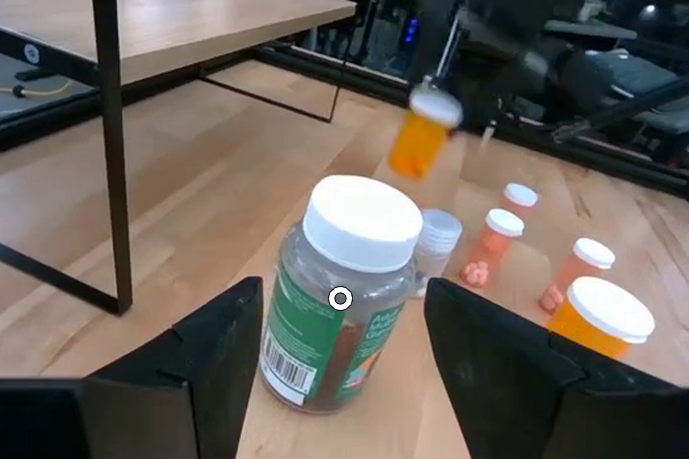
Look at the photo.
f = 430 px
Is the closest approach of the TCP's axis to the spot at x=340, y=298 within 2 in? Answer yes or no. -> Yes.
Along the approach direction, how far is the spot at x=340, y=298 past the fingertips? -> ~2.4 in.
